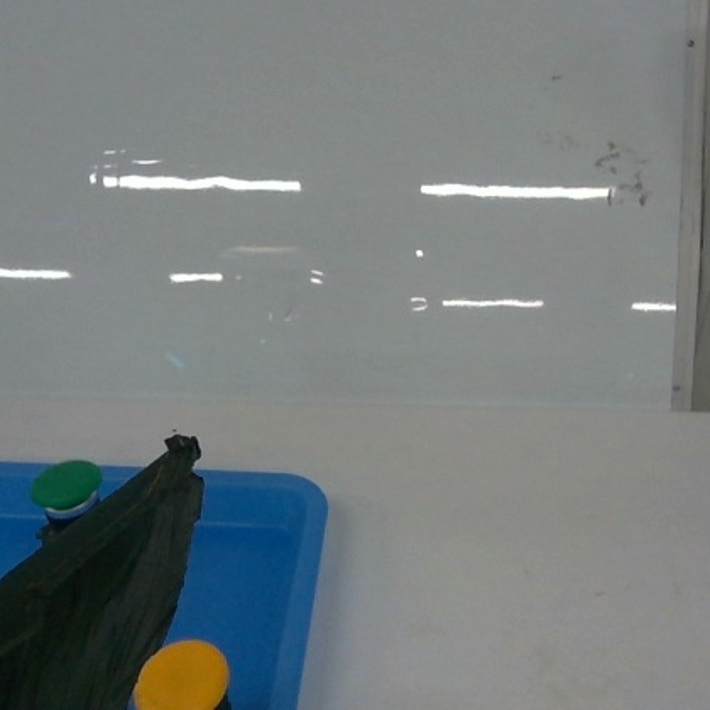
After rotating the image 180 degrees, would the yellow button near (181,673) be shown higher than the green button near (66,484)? yes
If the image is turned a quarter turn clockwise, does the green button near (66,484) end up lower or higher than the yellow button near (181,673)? higher
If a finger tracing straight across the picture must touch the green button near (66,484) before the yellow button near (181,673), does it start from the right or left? left
